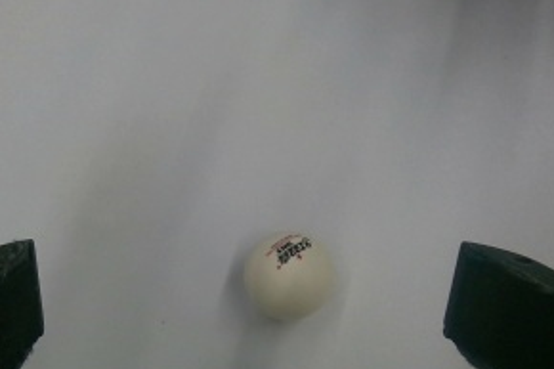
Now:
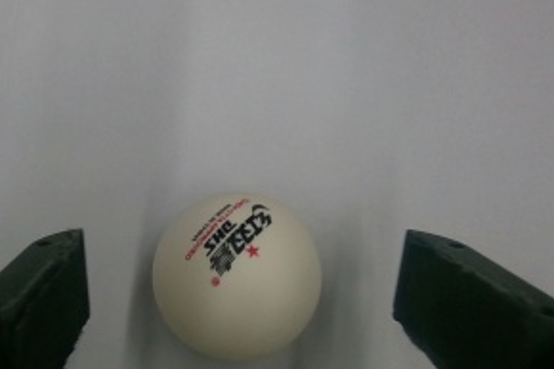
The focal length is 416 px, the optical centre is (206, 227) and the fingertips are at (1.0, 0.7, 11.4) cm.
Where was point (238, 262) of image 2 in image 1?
[291, 260]
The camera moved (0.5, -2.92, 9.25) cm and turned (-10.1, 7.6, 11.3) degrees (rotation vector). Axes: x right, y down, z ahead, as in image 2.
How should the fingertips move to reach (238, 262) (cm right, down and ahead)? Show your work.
Same point in image 1: (291, 260)
Lens distortion: small
With the camera's turn undone = (291, 260) rotated by (10.1, -7.6, -11.3) degrees = (233, 175)
Parallax in y = 175 - 262 = -87 px
Pixels from centre = 175 - 227 = -52 px
Depth = (focal length · move down - pixels from centre · move ahead) / parallax = (416 · (-2.92) - (-52) · 9.25) / (-87) = (-1214.72 - (-481)) / (-87) = -733.72 / (-87) = 8.4 cm
Right of the camera = (x - centre x) · depth / focal length = (238 - 206) · 8.4 / 416 = 0.6 cm
Down from the camera = (y - centre y) · depth / focal length = (262 - 227) · 8.4 / 416 = 0.7 cm
From the fingertips = (right, down, depth) - fingertips = (0.6, 0.7, 8.4) - (1.0, 0.7, 11.4) = (-0.4, 0.0, -3.0) cm
Would closing now pinch that exact spot? maybe
